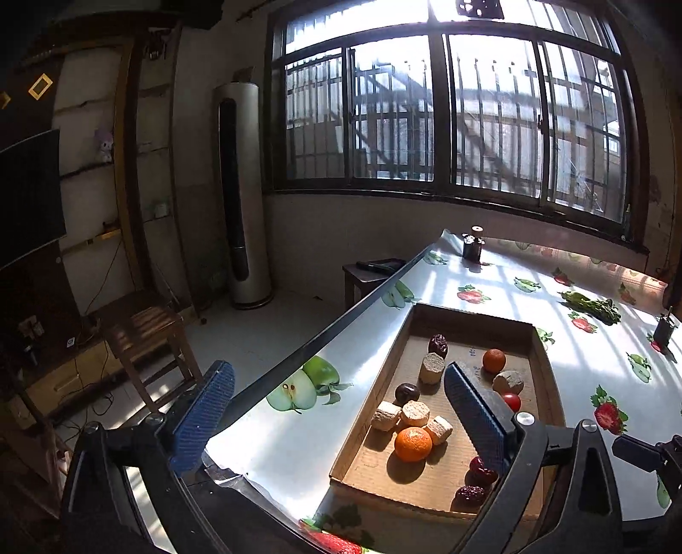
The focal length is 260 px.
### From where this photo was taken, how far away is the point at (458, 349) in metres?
The point at (458, 349) is at a depth of 0.325 meters.

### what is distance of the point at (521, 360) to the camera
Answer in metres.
The estimated depth of the point at (521, 360) from the camera is 0.290 meters.

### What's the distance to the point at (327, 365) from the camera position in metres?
The point at (327, 365) is at a depth of 0.296 meters.

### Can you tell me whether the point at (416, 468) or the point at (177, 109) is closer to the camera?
Of the point at (416, 468) and the point at (177, 109), nearest the camera position is the point at (416, 468).

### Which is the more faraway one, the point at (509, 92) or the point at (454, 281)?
When the point at (509, 92) and the point at (454, 281) are compared by camera distance, the farther is the point at (509, 92).

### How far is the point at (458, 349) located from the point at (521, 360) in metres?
distance from the point at (458, 349) to the point at (521, 360) is roughly 0.098 meters

